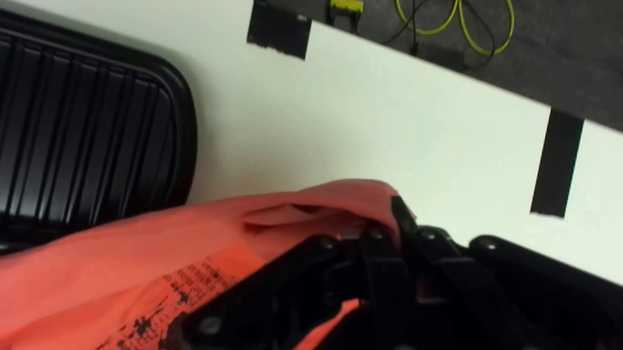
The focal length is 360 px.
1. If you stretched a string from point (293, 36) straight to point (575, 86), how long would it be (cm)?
About 165.6 centimetres.
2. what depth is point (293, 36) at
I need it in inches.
Somewhere near 11.8 inches.
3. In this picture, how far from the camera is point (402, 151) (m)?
I'd say 0.336 metres.
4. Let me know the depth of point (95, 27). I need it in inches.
Depth: 10.3 inches.
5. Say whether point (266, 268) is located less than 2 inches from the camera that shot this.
no
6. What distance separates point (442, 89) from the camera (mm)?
It's about 346 millimetres away.
